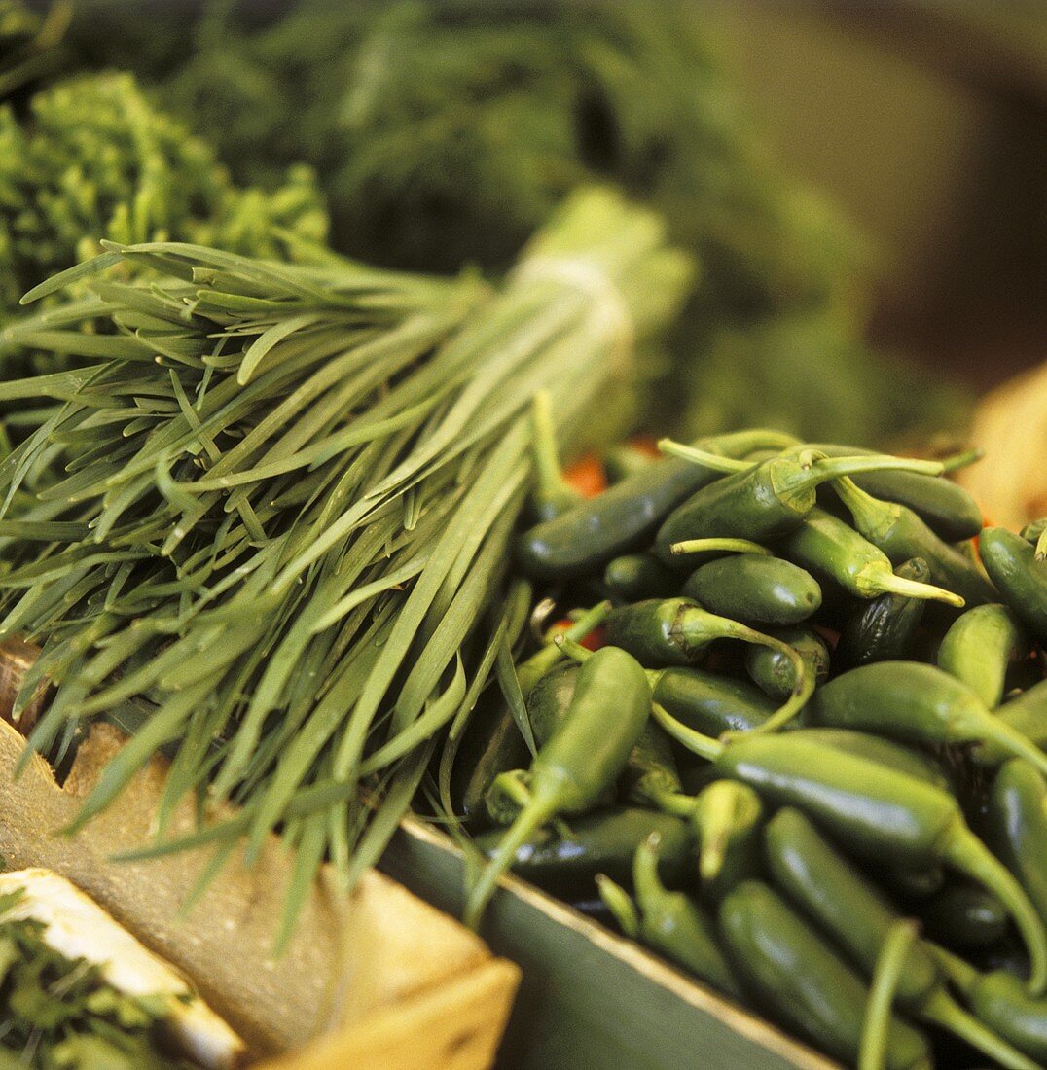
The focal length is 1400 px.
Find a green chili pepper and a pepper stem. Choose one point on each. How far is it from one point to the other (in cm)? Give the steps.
Green chili pepper: at (763, 496), depth ≈ 41.4 cm
Pepper stem: at (508, 854), depth ≈ 35.7 cm
Difference in the image plane ≈ 12.0 cm
Depth difference = 41.4 - 35.7 = 5.7 cm
Total distance = √(difference in the image plane² + depth difference²) = √(12.0² + 5.7²) = 13.3 cm
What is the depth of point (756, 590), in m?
0.406
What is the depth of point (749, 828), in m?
0.356
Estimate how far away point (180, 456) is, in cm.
42.7
